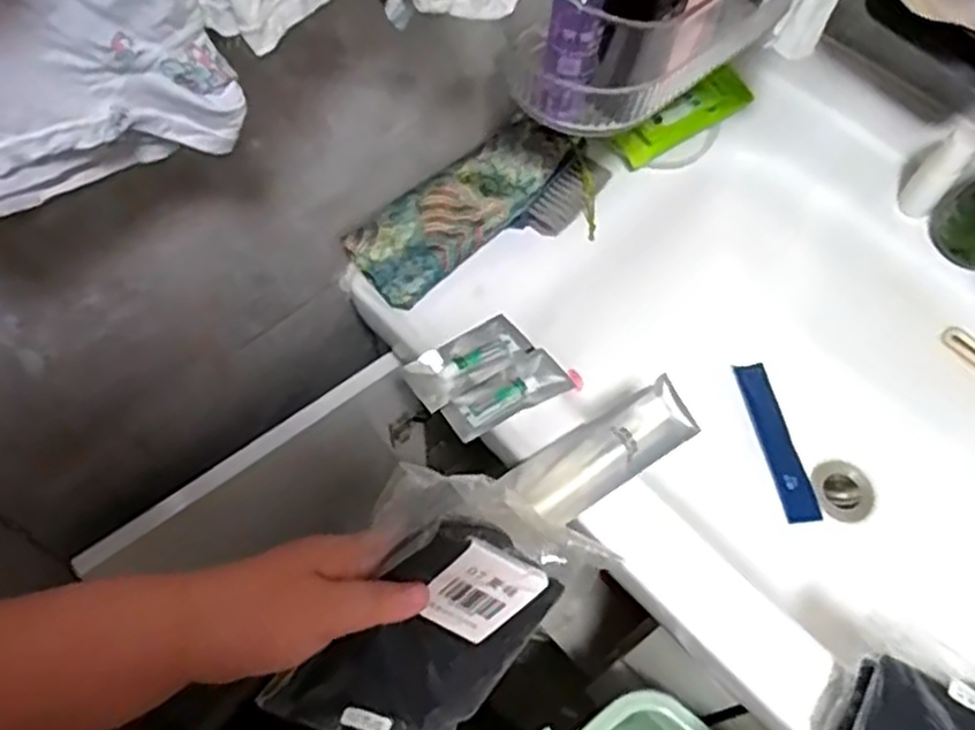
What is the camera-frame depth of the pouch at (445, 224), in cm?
64.2
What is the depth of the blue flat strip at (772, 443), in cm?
74.0
